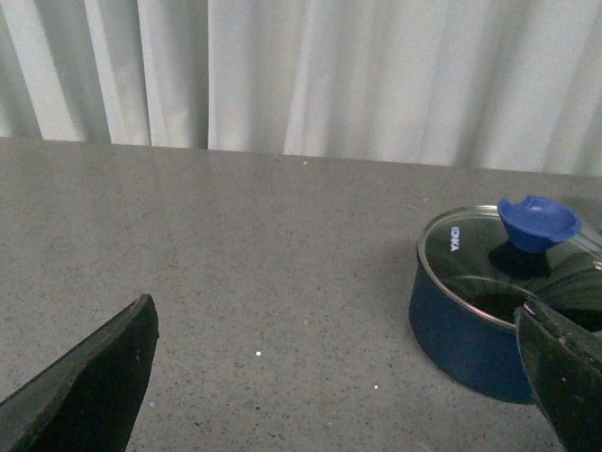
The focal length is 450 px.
can u tell if the pot seen at (590, 286) is left or right of gripper
Answer in JSON.

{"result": "right"}

How deep is the pot seen at (590, 286) relative to the fingertips, in the gripper's pointing direction? [cm] Answer in JSON.

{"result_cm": 20.4}

